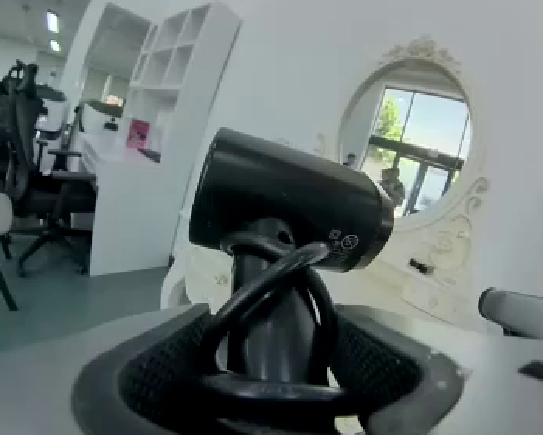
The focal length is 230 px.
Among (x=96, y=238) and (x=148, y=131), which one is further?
(x=148, y=131)

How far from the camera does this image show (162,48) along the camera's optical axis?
4.749ft

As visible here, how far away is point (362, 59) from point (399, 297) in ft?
2.95

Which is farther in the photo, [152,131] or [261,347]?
[152,131]

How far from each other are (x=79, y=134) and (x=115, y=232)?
105.6 centimetres

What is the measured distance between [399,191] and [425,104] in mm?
326

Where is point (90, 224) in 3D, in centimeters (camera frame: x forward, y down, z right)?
(147.4, 8.0, -132.7)

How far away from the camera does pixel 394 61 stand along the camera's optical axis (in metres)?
0.70

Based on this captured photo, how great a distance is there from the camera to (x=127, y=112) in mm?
1748

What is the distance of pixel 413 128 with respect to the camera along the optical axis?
28.02 inches

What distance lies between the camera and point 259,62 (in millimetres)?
1188

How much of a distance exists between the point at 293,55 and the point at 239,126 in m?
0.49

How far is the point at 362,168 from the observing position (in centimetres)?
82.5

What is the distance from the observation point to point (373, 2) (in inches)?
29.47

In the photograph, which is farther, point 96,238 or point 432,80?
point 96,238

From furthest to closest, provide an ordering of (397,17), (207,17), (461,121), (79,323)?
(207,17) → (79,323) → (397,17) → (461,121)

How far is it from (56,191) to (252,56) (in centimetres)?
142.0

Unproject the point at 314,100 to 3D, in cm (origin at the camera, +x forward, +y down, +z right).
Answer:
(95.6, -52.0, 19.4)

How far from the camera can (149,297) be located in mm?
1353

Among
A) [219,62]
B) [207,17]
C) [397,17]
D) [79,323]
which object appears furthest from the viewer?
[219,62]

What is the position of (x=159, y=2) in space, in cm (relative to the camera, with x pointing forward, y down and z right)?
(222.3, -290.0, -154.6)

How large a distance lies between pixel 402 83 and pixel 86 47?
340.7 cm

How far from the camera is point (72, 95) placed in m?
2.08
